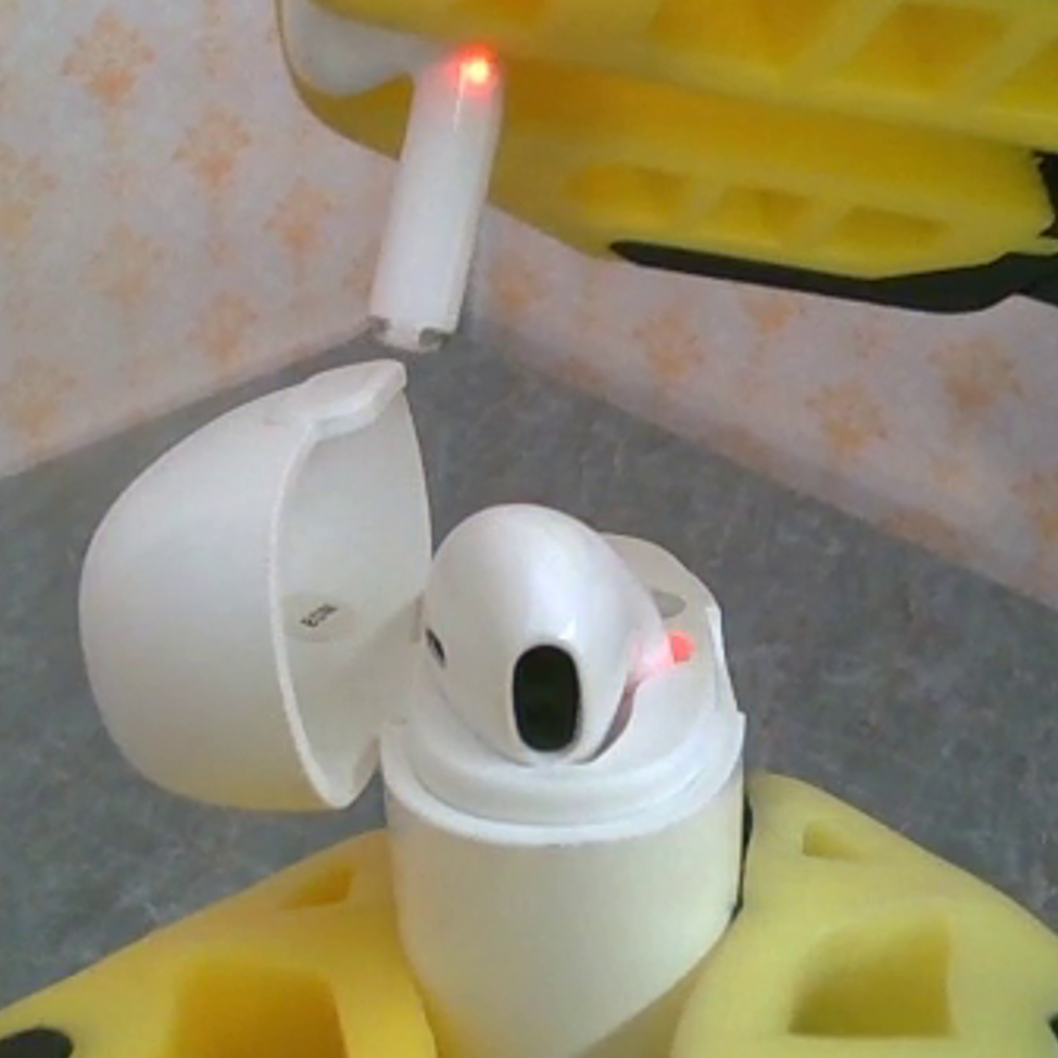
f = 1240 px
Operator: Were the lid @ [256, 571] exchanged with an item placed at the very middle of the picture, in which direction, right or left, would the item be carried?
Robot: Left
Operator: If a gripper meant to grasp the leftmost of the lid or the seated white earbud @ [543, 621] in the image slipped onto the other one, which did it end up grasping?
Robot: The seated white earbud
